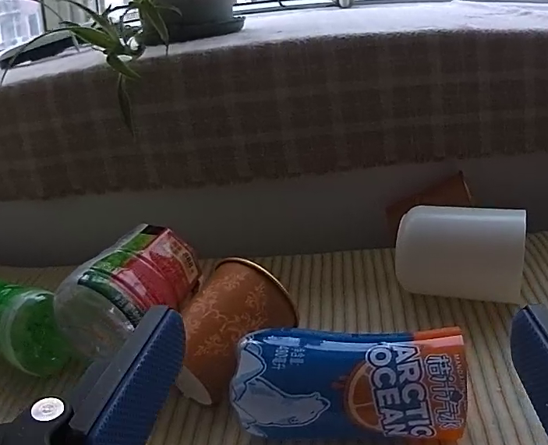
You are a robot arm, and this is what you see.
1. How far away from the viewer does the point at (537, 77) sit?
39.5 centimeters
2. i need the depth for the point at (444, 182)
43.7 centimeters
3. I need to know if the point at (356, 400) is closer than 10 centimeters to the camera. True or false?
false
4. How far is the point at (537, 77) located from the point at (356, 400)?
35.3 centimeters
5. How far into the scene is the point at (459, 443), counting from the camera?
23.8 centimeters
6. distance from camera to the point at (531, 282)?
35.3 centimeters
7. Need depth of the point at (516, 436) from the camera.
23.2 centimeters
8. Let me know whether the point at (298, 432) is farther from the camera than 12 centimeters. True or false?
true
